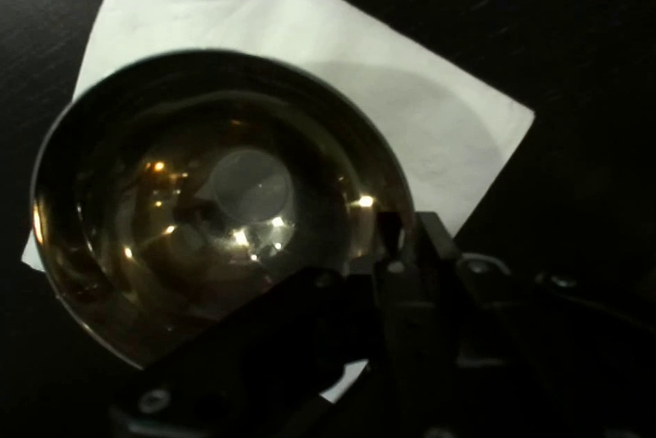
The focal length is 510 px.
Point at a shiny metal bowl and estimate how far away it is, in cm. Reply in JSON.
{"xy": [188, 223], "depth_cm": 19.2}
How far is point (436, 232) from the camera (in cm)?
15.7
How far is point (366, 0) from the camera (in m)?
0.189
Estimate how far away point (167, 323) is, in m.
0.179
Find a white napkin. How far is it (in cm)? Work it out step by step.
Position in the image: (438, 126)
Endpoints: (103, 2), (515, 148)
Apparent span = sqrt((515 - 103)**2 + (148 - 2)**2) = 437 px
Actual span ~ 17.0 cm
Depth = focal length * actual span / apparent span = 510 * 17.0 / 437 = 19.8 cm
